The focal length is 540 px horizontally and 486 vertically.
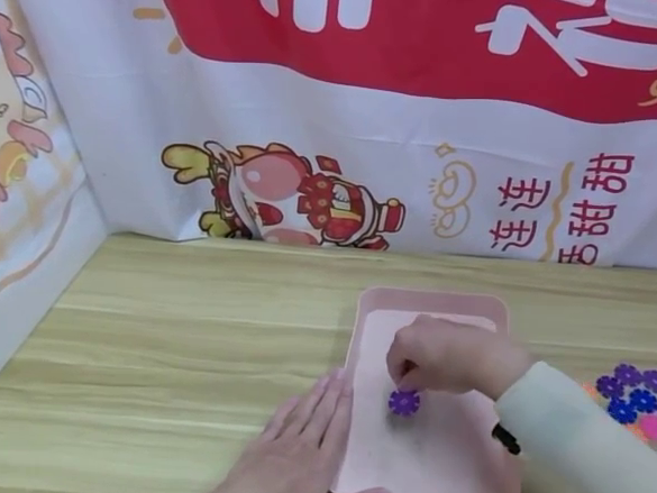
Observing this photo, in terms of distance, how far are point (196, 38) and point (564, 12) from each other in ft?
1.326

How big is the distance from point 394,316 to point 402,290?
0.049m

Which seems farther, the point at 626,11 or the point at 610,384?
the point at 610,384

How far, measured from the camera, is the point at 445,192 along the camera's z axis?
0.711 meters

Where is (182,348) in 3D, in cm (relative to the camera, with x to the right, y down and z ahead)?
(-16.8, 13.3, 70.7)

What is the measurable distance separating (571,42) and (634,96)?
114 millimetres

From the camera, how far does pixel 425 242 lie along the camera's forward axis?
0.785 metres

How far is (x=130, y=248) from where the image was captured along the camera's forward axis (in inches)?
33.33

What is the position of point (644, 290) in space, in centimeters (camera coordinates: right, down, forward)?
(45.0, 7.4, 71.6)

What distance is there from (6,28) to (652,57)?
675mm

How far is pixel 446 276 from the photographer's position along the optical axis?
2.495 ft

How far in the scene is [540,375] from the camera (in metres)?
0.417

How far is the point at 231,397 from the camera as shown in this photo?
65.9cm

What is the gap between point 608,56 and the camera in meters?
0.528

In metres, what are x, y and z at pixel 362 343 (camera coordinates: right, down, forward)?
(0.044, 0.131, 0.681)

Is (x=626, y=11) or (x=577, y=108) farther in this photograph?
(x=577, y=108)

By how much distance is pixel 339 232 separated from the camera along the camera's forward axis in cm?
81.0

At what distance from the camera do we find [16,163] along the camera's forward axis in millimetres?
621

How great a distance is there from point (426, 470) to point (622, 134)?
479mm

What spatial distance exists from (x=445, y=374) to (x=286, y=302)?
1.025 feet
